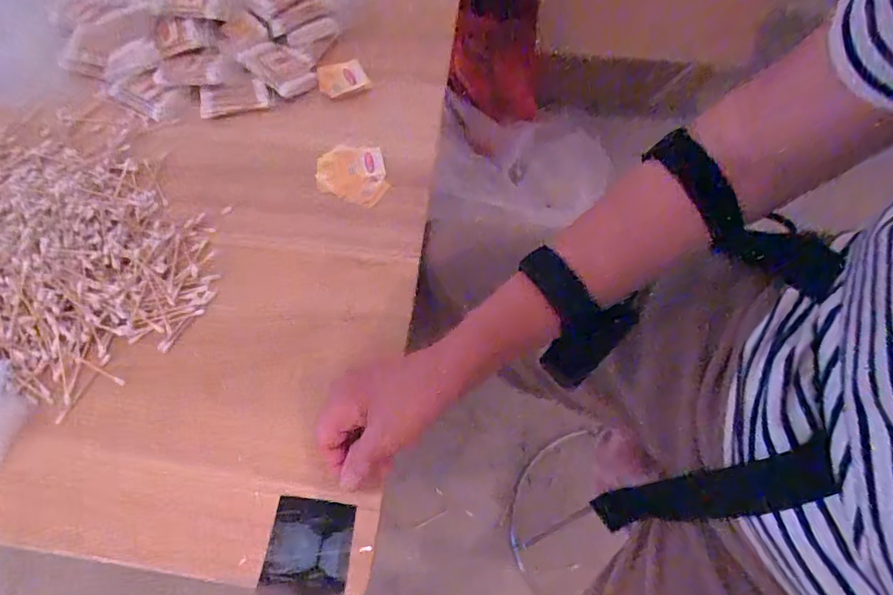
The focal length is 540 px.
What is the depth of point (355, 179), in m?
0.553
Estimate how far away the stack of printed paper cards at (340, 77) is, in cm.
60.0
